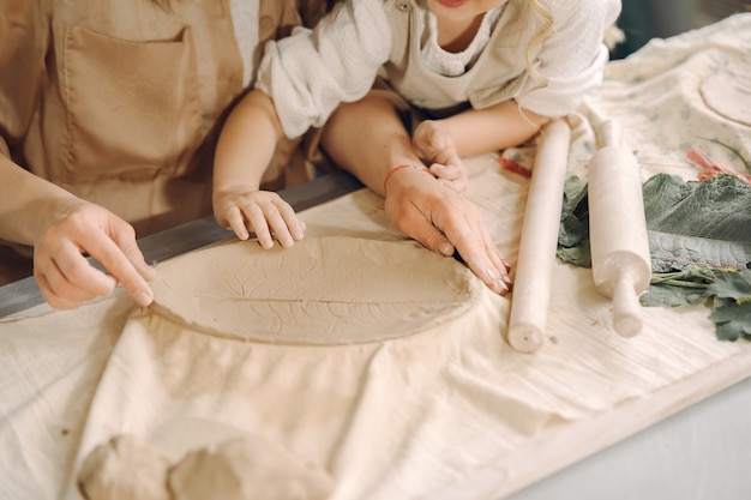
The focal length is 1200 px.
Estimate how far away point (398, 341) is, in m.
1.329
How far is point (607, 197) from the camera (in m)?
1.496
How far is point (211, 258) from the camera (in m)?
1.456
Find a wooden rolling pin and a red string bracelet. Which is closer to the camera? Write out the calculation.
Wooden rolling pin: at (540, 240), depth ~ 145.6 cm
Red string bracelet: at (398, 169), depth ~ 160.3 cm
Comparison: 145.6 < 160.3
Closer to the camera: wooden rolling pin
